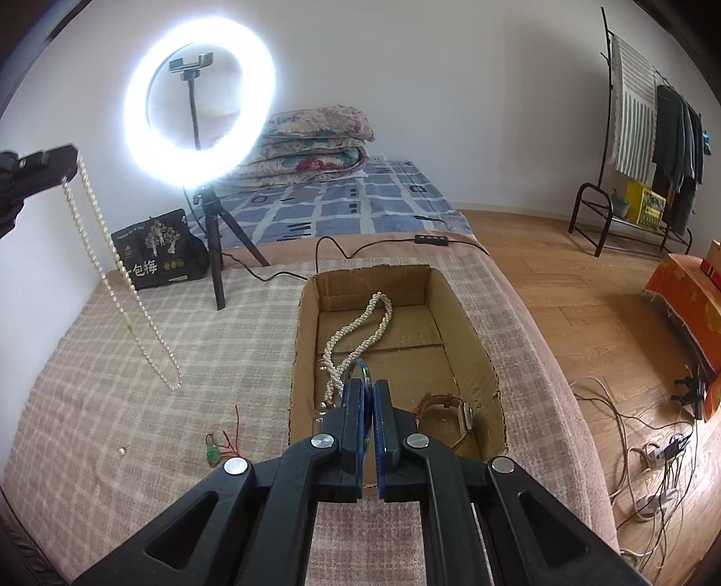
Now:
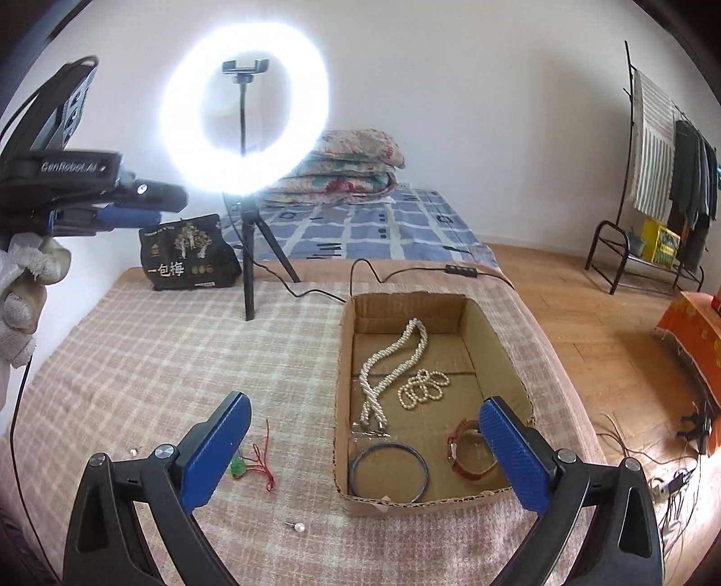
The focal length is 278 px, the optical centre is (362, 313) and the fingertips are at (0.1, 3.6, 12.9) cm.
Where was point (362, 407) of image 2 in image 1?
[326, 387]
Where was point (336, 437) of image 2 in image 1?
[292, 420]
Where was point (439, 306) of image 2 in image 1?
[403, 278]
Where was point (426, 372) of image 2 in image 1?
[391, 346]
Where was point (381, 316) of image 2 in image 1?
[343, 293]
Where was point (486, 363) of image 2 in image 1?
[452, 334]
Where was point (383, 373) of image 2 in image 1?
[347, 350]
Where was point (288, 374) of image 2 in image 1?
[256, 359]
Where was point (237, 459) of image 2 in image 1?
[212, 448]
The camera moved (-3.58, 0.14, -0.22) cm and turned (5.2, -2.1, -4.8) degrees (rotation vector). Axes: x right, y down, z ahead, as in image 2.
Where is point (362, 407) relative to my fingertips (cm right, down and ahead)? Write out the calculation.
In image 1: (326, 387)
Lens distortion: small
Corrected for the turn = (326, 387) rotated by (-5.2, 2.1, 4.8) degrees = (328, 411)
Disparity in x = 328 - 362 = -34 px
Pixels from centre = 328 - 362 = -34 px
Depth = (focal length * move right - pixels from centre * move ahead) / disparity = (278 * (-3.58) - (-34) * (-0.22)) / (-34) = (-995.24 - 7.48) / (-34) = -1002.72 / (-34) = 29.5 cm
Right of the camera ~ 0.0 cm
Down from the camera ~ 10.4 cm
From the fingertips = (right, down, depth) - fingertips = (0.0, 10.4, 29.5) - (0.1, 3.6, 12.9) = (-0.1, 6.8, 16.6) cm
Is that point where the fingertips would close? no
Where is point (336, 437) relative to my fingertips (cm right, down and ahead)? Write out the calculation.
In image 1: (292, 420)
Lens distortion: too large to triangulate
Depth ~ 20.0 cm
Right of the camera ~ -2.0 cm
Down from the camera ~ 9.6 cm
From the fingertips = (right, down, depth) - fingertips = (-2.0, 9.6, 20.0) - (0.1, 3.6, 12.9) = (-2.1, 6.0, 7.1) cm
Is that point where the fingertips would close? no
